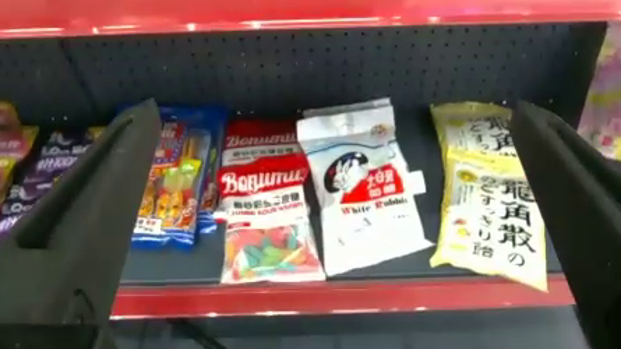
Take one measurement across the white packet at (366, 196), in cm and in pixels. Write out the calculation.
True span: about 20.6 cm
Opposite edges: (349, 112), (380, 261)
Span in pixels = sqrt((380 - 349)^2 + (261 - 112)^2) = 152 px
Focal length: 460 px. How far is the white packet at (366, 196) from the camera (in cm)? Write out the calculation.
Depth = focal length * true span / span in pixels = 460 * 20.6 / 152 = 62.3 cm
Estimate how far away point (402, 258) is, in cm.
56.9
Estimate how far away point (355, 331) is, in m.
0.895
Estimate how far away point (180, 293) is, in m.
0.559
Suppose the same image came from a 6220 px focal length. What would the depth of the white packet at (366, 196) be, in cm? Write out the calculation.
Depth = focal length * true span / span in pixels = 6220 * 20.6 / 152 = 843.0 cm
